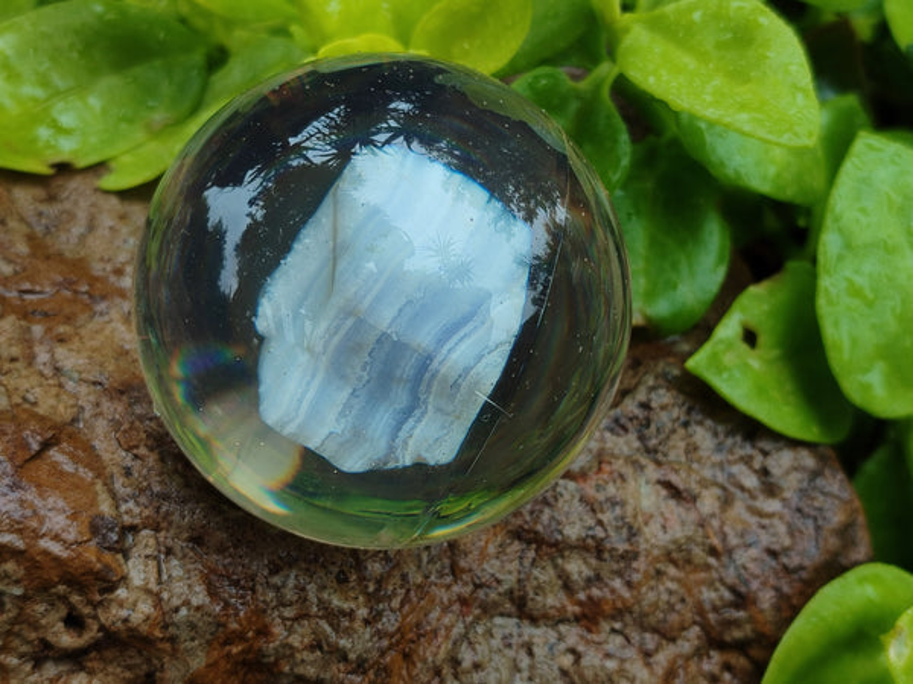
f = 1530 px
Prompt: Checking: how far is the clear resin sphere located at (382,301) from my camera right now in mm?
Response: 139

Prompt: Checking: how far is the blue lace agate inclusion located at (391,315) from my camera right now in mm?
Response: 139

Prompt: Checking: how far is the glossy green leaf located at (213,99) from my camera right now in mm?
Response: 197

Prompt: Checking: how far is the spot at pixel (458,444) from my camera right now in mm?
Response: 145

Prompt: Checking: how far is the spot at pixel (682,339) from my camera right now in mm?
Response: 199

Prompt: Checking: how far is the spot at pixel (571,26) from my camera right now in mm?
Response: 194

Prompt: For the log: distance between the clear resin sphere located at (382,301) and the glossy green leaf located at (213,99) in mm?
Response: 69

